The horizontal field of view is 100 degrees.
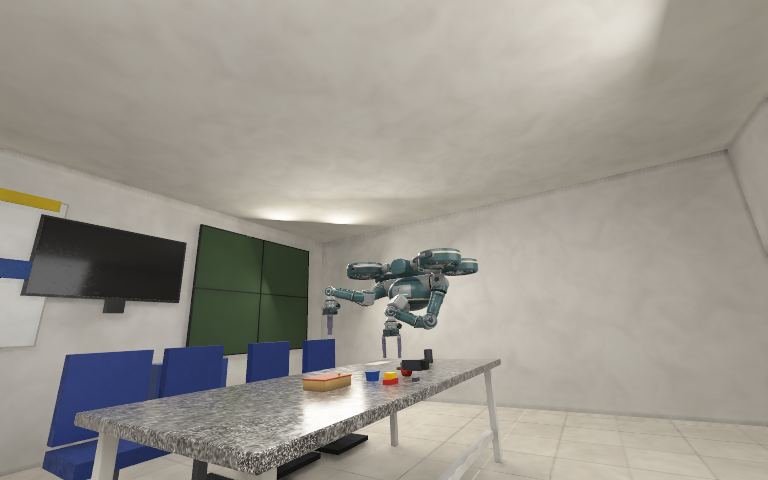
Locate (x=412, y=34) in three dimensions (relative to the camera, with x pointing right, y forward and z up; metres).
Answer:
(0.192, 2.190, 1.387)

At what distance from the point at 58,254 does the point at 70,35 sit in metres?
2.383

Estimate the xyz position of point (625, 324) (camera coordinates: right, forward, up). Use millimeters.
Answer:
(2993, 4020, -1047)

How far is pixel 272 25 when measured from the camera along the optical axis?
6.832 ft

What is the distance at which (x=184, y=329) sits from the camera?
435.9 cm

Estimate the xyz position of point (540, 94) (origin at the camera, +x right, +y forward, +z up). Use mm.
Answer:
(1358, 2814, 1262)

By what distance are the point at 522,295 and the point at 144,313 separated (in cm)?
501.6

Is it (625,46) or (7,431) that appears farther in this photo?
(7,431)

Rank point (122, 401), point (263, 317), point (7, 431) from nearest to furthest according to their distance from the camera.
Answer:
1. point (122, 401)
2. point (7, 431)
3. point (263, 317)

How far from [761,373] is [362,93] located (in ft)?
16.021

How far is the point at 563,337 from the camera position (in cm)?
433.4

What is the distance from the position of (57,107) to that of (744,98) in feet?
19.864

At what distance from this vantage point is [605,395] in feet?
13.048

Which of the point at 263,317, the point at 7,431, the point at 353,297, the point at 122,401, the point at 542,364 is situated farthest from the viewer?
the point at 263,317

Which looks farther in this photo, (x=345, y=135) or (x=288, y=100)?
(x=345, y=135)

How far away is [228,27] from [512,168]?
334.8 centimetres

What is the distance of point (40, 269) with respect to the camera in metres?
3.242

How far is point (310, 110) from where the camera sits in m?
2.884

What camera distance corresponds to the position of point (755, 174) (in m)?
3.407

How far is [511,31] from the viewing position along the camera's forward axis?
2200 millimetres

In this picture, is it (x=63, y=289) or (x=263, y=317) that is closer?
(x=63, y=289)

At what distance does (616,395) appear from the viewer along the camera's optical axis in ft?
12.869

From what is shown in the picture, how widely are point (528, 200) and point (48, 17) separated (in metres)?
5.235
